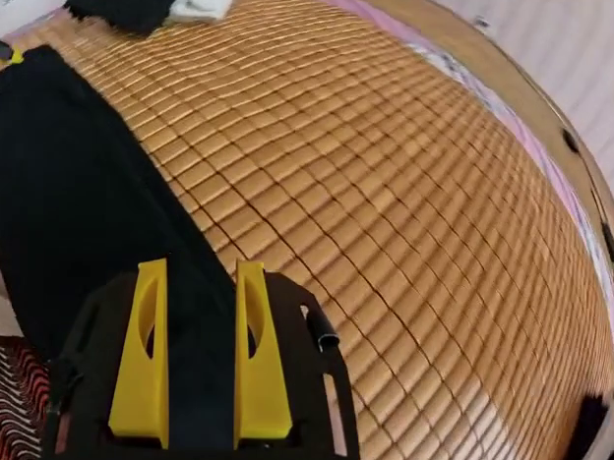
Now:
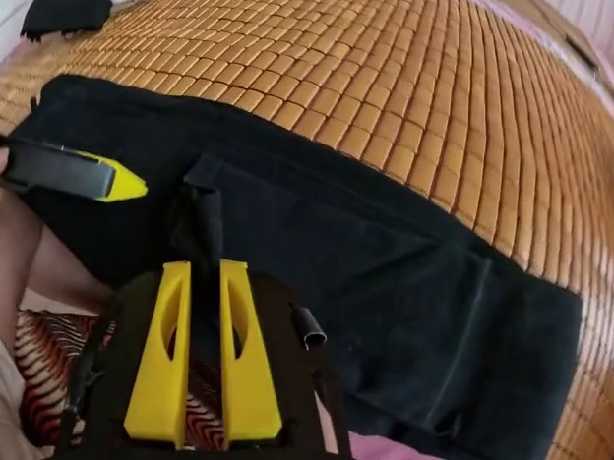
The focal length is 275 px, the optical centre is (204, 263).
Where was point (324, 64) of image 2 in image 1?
[356, 214]
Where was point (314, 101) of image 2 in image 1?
[322, 268]
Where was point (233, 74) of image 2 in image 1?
[254, 187]
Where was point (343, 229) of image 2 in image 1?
hidden
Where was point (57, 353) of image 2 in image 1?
out of view
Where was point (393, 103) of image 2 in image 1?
[401, 297]
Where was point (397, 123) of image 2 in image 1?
[392, 325]
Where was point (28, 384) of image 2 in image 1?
out of view
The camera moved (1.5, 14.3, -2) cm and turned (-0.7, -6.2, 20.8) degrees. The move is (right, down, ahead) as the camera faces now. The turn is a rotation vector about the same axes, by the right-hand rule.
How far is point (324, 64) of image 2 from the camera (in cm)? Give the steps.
Same point in image 1: (356, 214)
Lens distortion: too large to triangulate
Depth ≈ 29.7 cm
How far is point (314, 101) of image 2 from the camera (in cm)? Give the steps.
Same point in image 1: (322, 268)
Lens distortion: too large to triangulate
Depth ≈ 27.6 cm
